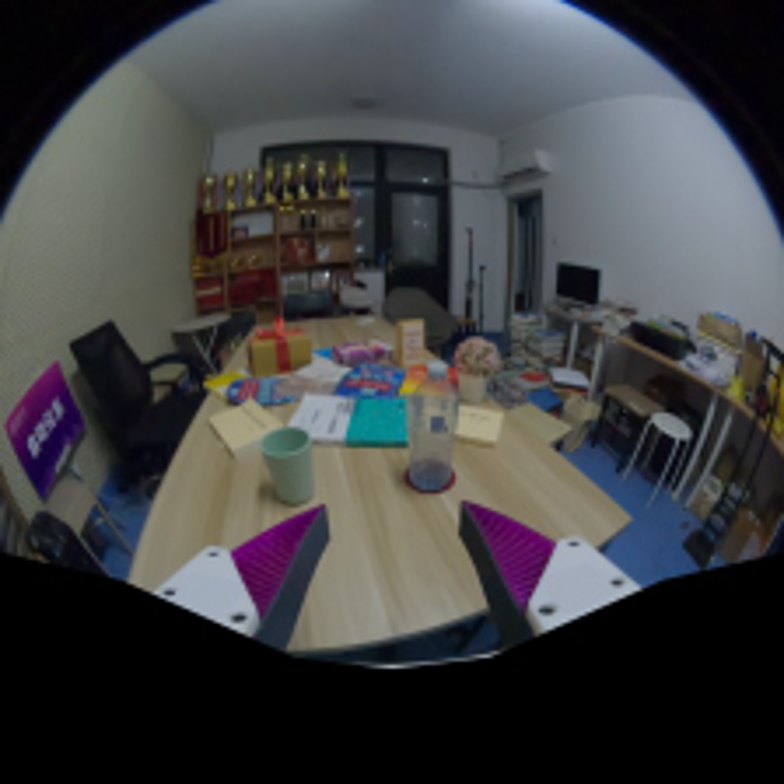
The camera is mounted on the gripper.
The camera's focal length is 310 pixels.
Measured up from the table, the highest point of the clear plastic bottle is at 19.4 centimetres.
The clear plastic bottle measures 6.9 centimetres across.
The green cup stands 10.1 centimetres high.
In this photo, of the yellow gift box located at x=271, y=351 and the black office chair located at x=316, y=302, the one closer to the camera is the yellow gift box.
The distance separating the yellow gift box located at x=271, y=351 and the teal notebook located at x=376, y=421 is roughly 46.5 centimetres.
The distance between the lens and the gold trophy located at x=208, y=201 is 242.0 centimetres.
